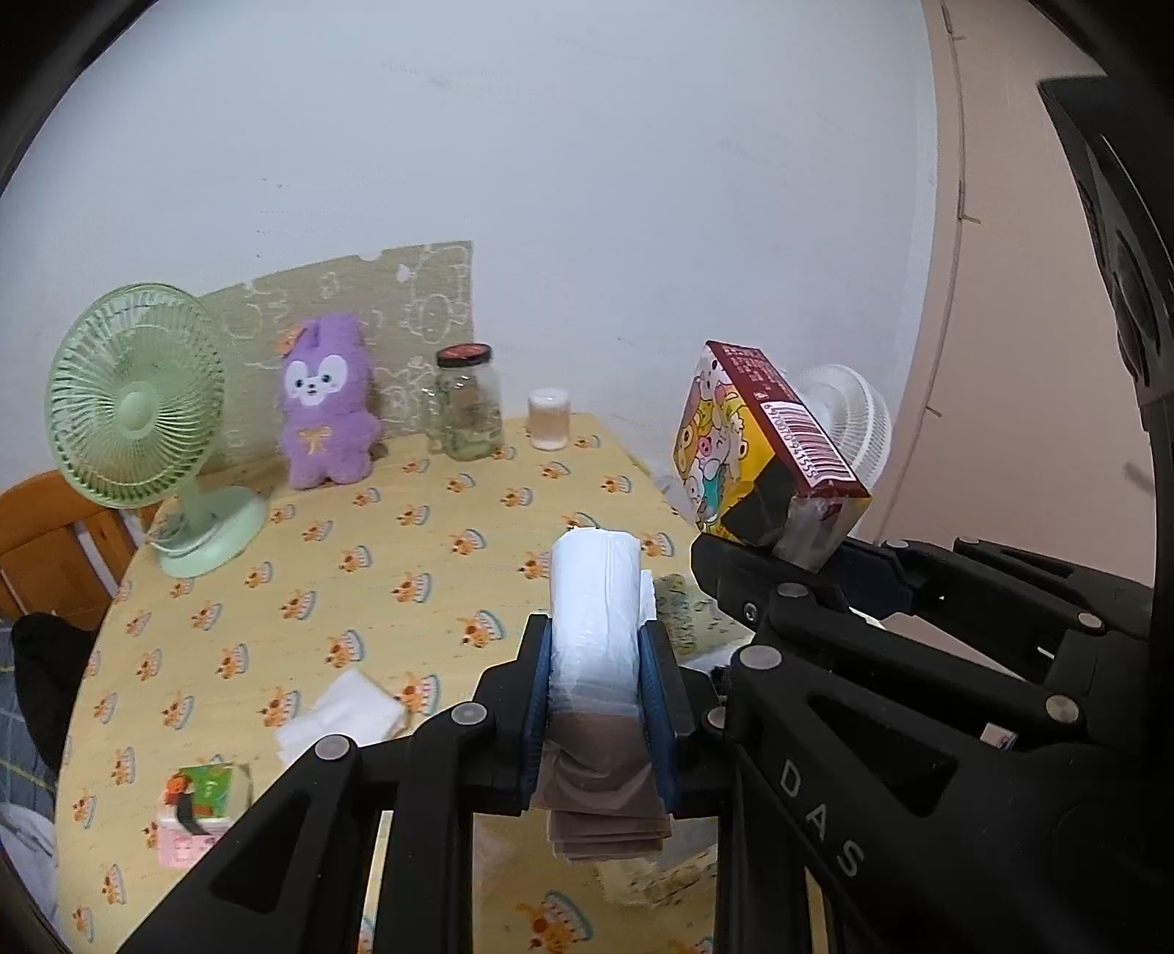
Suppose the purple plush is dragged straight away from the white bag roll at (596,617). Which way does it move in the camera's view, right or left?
left
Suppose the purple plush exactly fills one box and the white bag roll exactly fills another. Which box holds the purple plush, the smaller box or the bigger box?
the bigger box
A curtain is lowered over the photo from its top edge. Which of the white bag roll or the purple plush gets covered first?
the purple plush
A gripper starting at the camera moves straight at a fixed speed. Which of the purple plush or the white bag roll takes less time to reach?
the white bag roll
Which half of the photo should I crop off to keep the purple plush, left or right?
right
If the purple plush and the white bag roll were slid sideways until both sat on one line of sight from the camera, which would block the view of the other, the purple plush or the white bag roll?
the white bag roll
